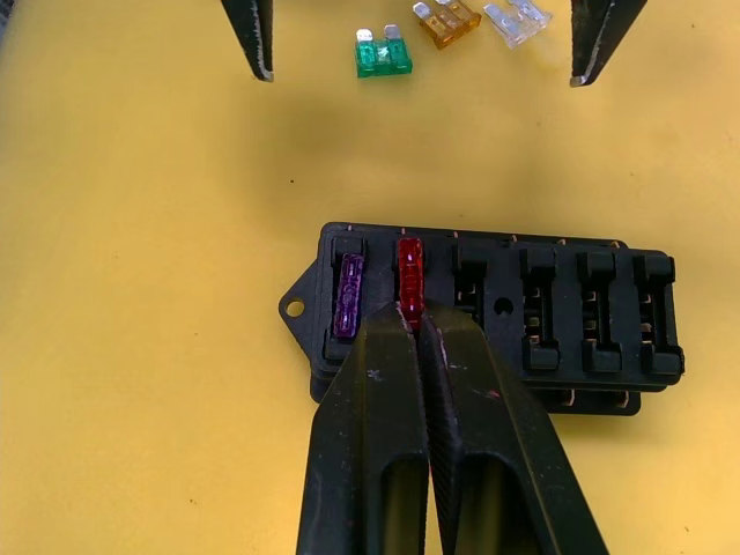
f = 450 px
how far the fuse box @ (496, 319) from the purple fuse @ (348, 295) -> 3.7cm
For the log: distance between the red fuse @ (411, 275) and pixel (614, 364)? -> 5.3cm
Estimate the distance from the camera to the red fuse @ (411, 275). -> 10.4cm
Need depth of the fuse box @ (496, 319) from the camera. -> 10.9cm
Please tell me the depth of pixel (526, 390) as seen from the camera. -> 6.7cm
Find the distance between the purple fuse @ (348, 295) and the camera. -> 10.6cm
